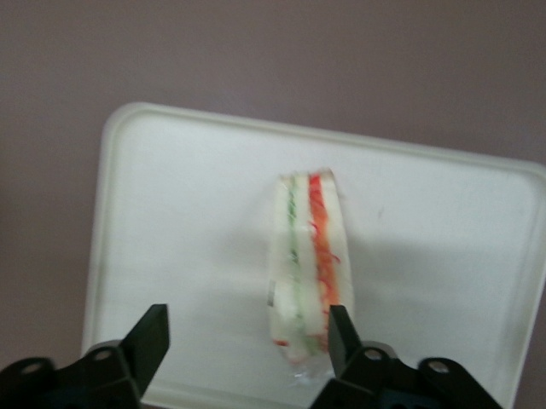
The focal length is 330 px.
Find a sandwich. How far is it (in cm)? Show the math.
Position in the image: (309, 256)
Endpoints: (299, 174), (315, 356)
Span in pixels = sqrt((315 - 299)^2 + (356 - 174)^2) = 183 px
True span ≈ 13.9 cm
Depth = focal length * true span / span in pixels = 330 * 13.9 / 183 = 25.1 cm
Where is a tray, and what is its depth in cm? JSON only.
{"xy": [188, 213], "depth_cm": 28.7}
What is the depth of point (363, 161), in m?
0.272
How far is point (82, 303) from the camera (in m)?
0.303
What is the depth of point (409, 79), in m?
0.265
